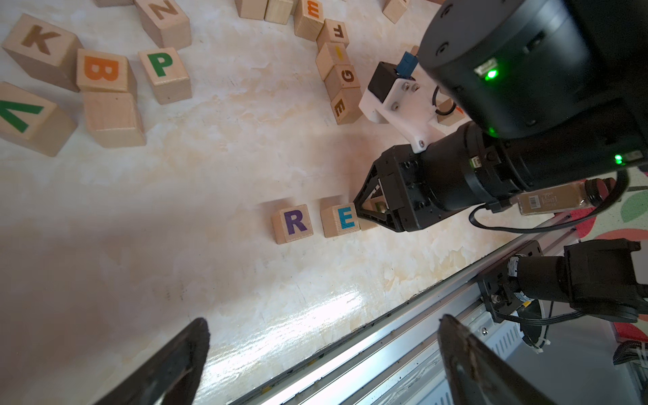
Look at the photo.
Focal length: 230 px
| distance from the spot at pixel (575,288) to the spot at pixel (449,148) (centimeters) | 31.3 |
| distance the spot at pixel (214,369) to the table seen at (211,168) (centimeters) | 16.4 |
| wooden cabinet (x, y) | not visible |
| the spot at pixel (209,356) depth value (centimeters) | 18.8 |
